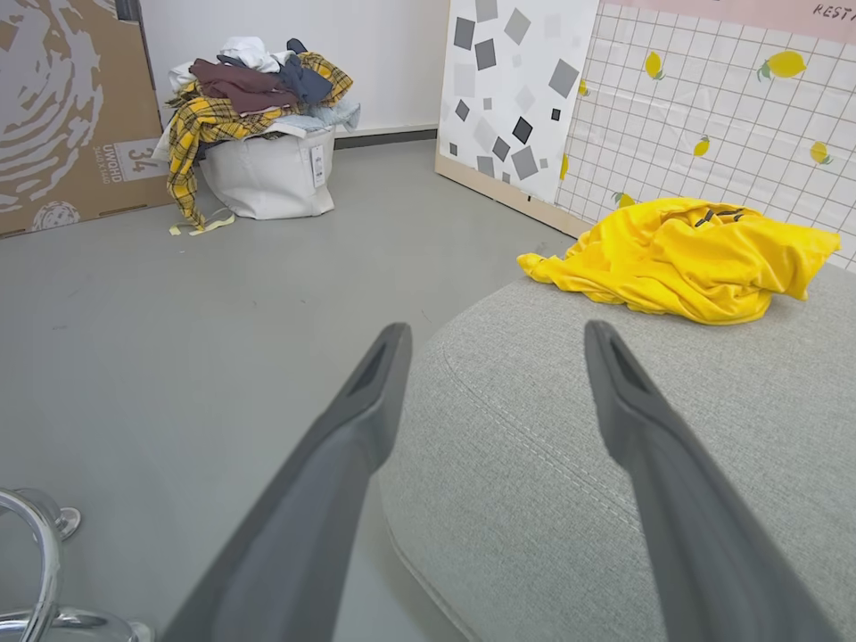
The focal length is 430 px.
How much does the white bag measure along its longest side (cm)? Round it. Say it as you would aloud.
thirty-three centimetres
In the real world, how wide is the white bag (cm)? Round it. Say it as you would aloud.
twenty-one centimetres
Depth-wise, the garment or the cardboard box: which comes first?
the garment
How far into the scene is the white bag, counting from the camera (cm)? Round it. Say it as you would aloud.
one hundred eight centimetres
